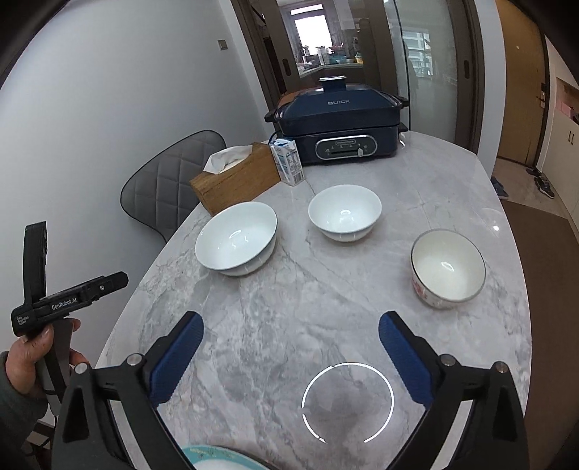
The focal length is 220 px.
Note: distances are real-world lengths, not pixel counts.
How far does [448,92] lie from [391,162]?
1347 mm

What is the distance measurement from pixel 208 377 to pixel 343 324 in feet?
0.702

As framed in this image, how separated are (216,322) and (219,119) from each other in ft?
4.154

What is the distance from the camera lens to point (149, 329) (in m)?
0.357

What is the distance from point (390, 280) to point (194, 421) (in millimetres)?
365

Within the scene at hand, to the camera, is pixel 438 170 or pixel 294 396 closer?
pixel 294 396

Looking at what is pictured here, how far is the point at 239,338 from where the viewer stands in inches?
12.21

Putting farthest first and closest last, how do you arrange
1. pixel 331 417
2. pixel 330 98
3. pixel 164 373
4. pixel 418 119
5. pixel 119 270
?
pixel 418 119
pixel 119 270
pixel 330 98
pixel 331 417
pixel 164 373

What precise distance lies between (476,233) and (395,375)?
0.304 m

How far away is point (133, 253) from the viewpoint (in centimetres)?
80.0

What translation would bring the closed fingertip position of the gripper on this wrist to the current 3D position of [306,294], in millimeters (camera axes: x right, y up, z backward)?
(23, -30, -204)

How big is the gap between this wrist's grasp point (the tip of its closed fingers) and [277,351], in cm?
18.8

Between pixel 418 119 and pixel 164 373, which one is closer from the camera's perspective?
pixel 164 373

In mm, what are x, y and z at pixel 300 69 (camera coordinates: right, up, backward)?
(69, 1278, -1182)

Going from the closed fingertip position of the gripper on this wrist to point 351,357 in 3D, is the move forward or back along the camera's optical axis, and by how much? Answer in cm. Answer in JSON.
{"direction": "forward", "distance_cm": 12.6}

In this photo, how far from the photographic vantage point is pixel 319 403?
226 mm

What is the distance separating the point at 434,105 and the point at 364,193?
5.081 feet

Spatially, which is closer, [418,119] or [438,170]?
[438,170]

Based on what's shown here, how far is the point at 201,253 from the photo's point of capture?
1.225 feet

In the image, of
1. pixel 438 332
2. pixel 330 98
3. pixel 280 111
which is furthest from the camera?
pixel 280 111

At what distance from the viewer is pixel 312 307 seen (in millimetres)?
317

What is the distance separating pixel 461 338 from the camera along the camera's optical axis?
22.0cm

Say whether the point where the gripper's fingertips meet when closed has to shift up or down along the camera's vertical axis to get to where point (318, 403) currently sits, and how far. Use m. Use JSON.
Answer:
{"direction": "down", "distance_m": 0.152}

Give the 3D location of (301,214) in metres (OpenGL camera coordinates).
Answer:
(0.024, 0.076, -0.453)

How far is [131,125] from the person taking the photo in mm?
654

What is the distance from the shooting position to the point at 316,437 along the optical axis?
0.197 m

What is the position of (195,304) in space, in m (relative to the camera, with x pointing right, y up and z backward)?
(-0.173, -0.098, -0.370)
